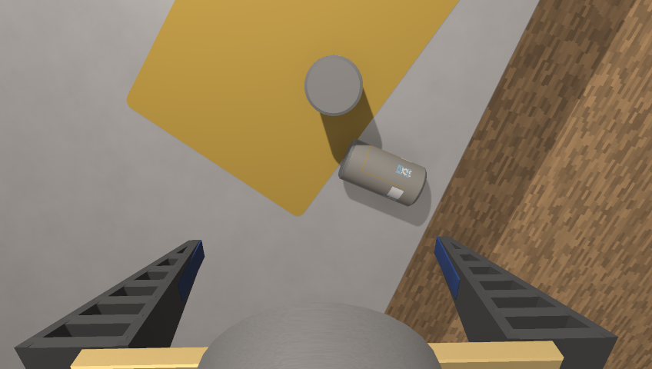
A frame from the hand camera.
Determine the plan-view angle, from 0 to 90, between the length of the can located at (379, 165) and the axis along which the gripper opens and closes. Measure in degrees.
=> 23
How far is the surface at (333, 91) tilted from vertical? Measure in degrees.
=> 90
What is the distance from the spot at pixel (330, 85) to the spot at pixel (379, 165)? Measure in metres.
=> 0.142
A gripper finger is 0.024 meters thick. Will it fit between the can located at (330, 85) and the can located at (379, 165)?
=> yes
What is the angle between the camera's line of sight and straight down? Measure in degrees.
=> 17
